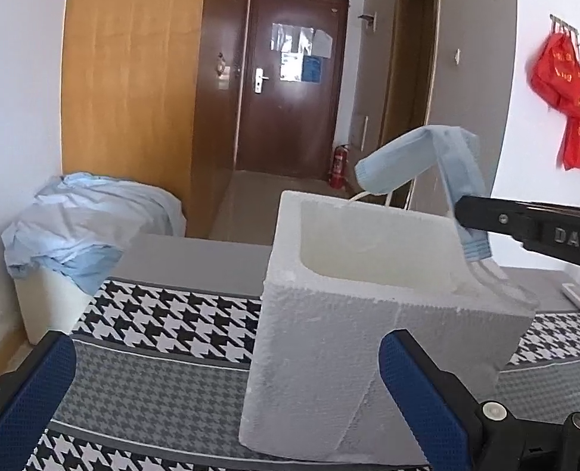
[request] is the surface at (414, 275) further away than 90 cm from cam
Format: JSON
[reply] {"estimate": false}
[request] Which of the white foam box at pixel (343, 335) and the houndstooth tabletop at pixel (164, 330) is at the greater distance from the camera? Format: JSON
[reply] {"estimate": "houndstooth tabletop"}
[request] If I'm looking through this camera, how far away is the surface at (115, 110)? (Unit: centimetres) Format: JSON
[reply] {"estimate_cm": 128.5}
